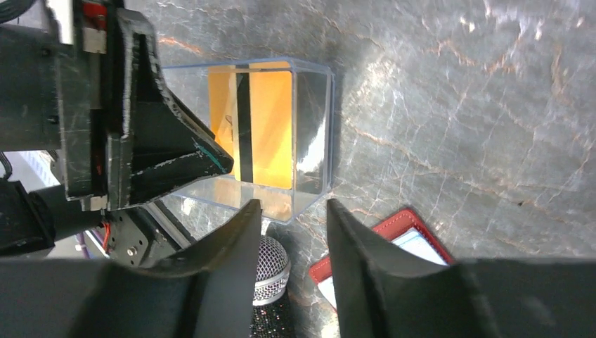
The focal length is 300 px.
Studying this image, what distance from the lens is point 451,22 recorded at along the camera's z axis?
172mm

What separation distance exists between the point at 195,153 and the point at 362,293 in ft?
0.50

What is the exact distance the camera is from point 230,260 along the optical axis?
0.08 metres

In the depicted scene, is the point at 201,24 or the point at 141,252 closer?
the point at 201,24

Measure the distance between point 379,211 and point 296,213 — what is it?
0.214ft

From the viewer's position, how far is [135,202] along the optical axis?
0.17 metres

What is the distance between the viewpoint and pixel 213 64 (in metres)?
0.25

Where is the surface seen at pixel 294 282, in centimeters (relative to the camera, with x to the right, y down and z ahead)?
(-0.2, 10.0, 27.1)

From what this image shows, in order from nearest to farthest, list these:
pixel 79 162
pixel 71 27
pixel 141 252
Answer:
pixel 71 27 < pixel 79 162 < pixel 141 252

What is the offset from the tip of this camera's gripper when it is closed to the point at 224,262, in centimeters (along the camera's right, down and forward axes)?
(-1.7, 0.5, -7.5)

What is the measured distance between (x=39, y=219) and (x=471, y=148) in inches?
15.93

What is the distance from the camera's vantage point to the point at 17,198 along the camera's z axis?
303 mm

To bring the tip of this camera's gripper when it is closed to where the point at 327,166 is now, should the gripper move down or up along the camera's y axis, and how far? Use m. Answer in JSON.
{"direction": "up", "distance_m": 0.020}

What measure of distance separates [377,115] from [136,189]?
157mm

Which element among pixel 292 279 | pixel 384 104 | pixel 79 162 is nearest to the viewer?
pixel 79 162

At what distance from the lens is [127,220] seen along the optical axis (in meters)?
0.36

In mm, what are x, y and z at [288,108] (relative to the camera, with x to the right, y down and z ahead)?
(-6, -44, 220)

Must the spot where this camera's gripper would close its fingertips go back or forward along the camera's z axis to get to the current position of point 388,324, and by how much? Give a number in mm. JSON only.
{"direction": "back", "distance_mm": 91}

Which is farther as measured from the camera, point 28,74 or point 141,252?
point 141,252

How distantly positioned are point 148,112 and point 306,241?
157mm

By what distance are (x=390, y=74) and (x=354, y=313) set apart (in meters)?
0.16

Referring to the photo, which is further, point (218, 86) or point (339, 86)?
point (218, 86)

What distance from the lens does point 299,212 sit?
0.25m

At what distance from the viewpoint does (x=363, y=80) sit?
20.3 centimetres

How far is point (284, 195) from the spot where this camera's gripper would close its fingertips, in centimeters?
9.8

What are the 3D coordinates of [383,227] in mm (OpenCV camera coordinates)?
(62, 40, 216)

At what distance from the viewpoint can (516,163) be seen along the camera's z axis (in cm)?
17.2
